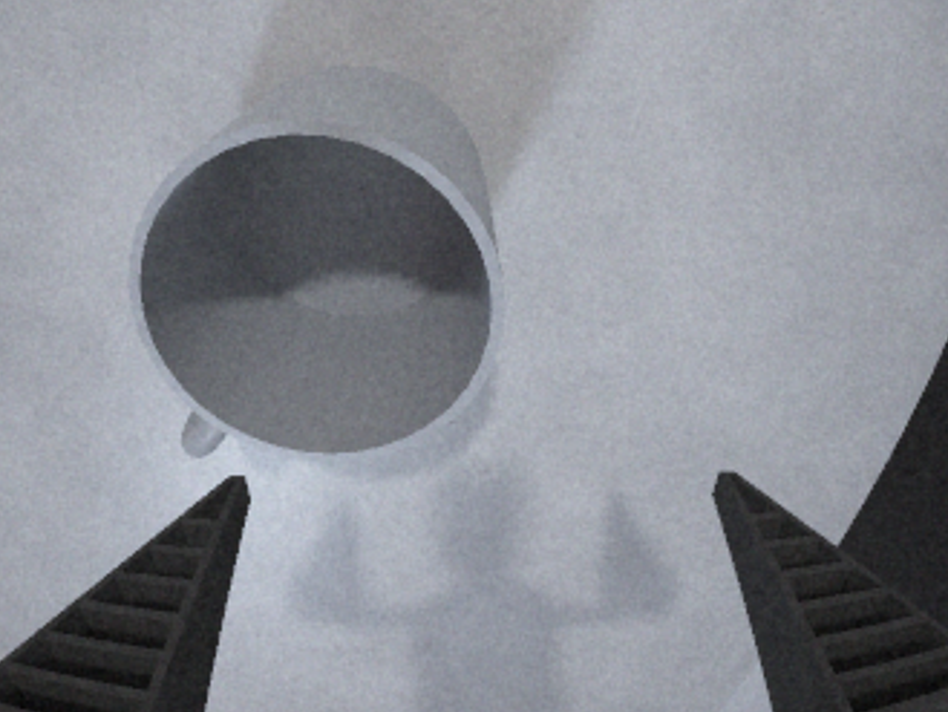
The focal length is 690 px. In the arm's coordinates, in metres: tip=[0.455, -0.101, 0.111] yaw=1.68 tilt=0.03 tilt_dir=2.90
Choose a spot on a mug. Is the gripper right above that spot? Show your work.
Mug: pixel (324, 272)
Going straight down, the gripper lands at: (468, 264)
Offset right in the picture ≈ -0.048 m
Offset up in the picture ≈ -0.001 m
Picture right, in the arm's axes = (cos(yaw), sin(yaw)) = (cos(1.68), sin(1.68)) = (-0.109, 0.994)
Picture up, in the arm's axes = (-sin(yaw), cos(yaw)) = (-0.994, -0.109)
Move = offset right × picture right + offset up × picture up = -0.048 × (-0.109, 0.994) + (-0.001) × (-0.994, -0.109) = (0.006, -0.048) m
Goal = tip + move = (0.455, -0.101) + (0.006, -0.048) = (0.461, -0.149) m
Length of the move = √(0.006² + (-0.048)²) = 0.048 m
Lined up (within 0.02 m)? 0.048 ≥ 0.02, so no
